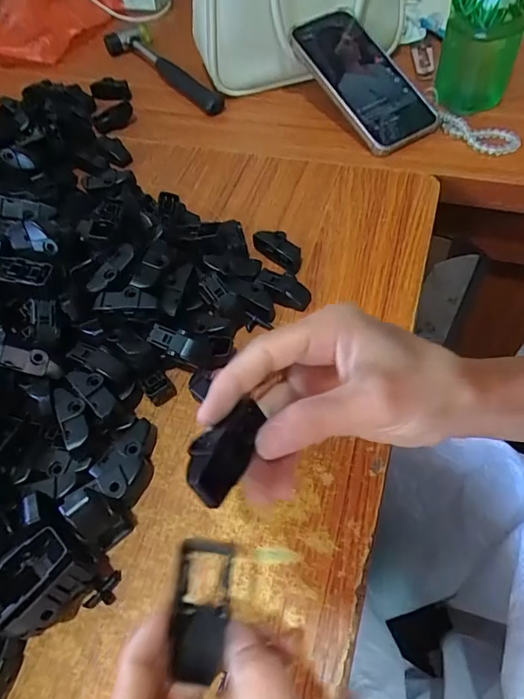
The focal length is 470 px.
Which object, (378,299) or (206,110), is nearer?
(378,299)

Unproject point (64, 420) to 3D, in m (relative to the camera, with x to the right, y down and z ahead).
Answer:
(-0.121, 0.044, 0.285)

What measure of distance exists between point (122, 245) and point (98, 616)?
23.5 cm

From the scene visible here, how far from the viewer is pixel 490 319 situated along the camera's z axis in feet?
1.900

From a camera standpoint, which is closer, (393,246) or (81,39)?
(393,246)

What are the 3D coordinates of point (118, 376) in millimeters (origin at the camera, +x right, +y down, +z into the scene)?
(-97, 18, 313)

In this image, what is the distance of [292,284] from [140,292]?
0.369ft

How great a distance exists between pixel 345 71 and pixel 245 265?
0.822 feet

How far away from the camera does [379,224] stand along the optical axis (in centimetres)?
40.6

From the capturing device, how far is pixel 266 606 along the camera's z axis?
0.252m

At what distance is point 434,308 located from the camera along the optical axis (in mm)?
843

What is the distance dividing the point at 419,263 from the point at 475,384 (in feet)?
0.612

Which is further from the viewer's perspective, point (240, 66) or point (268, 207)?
point (240, 66)

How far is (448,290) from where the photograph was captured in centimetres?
82.2

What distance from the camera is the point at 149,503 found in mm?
289

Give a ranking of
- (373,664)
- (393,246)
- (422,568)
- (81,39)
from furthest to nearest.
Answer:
(81,39), (422,568), (393,246), (373,664)

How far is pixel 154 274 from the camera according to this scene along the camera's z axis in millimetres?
329

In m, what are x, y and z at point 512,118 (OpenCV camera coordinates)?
(0.252, -0.232, 0.468)

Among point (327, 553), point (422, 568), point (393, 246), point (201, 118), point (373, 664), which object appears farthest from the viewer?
point (201, 118)

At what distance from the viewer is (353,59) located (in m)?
0.473

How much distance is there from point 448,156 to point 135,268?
0.320 metres

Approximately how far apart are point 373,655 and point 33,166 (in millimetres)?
478

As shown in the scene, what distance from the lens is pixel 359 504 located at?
278 mm
